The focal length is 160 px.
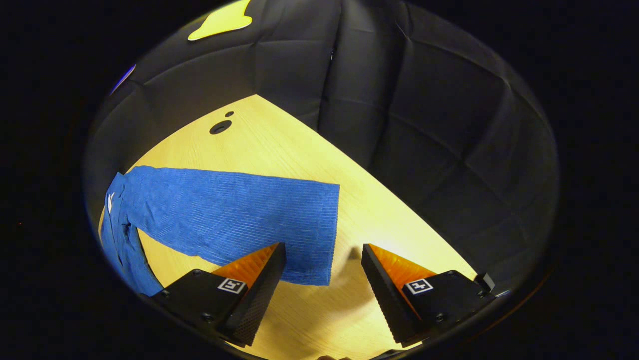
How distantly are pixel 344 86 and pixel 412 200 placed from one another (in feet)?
2.012

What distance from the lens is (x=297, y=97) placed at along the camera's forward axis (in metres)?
0.500

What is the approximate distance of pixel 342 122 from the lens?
607 millimetres

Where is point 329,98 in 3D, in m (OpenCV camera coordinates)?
(0.034, -0.373, 0.541)

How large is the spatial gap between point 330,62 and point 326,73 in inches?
2.26

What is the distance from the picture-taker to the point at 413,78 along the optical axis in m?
0.332

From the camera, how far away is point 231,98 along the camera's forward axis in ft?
1.161

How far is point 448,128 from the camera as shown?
1.213ft

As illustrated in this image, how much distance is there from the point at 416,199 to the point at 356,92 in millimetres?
561

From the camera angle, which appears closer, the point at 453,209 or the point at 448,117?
the point at 448,117

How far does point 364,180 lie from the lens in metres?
0.191

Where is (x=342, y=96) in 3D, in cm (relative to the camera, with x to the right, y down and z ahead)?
(8.0, -36.7, 50.9)

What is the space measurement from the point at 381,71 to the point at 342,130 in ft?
1.084

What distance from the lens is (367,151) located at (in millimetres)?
674

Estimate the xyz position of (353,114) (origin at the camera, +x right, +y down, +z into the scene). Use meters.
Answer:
(0.125, -0.302, 0.554)

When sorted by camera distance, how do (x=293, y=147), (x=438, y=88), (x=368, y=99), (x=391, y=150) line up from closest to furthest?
(x=293, y=147), (x=438, y=88), (x=368, y=99), (x=391, y=150)

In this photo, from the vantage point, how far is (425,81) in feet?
1.029

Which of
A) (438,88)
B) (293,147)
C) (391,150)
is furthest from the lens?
(391,150)

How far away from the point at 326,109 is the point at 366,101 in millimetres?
171

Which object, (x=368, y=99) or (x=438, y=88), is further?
(x=368, y=99)

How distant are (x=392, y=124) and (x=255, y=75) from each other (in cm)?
49.3

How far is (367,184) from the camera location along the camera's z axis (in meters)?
0.188
